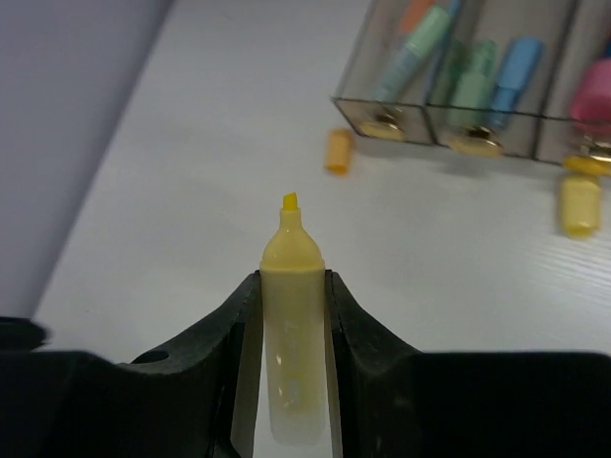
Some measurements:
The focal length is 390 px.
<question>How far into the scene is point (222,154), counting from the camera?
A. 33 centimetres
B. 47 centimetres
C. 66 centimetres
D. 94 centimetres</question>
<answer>B</answer>
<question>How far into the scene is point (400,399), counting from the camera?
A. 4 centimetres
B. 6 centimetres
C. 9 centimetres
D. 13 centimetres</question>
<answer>A</answer>
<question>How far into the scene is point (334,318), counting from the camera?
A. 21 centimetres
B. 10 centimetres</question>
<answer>B</answer>
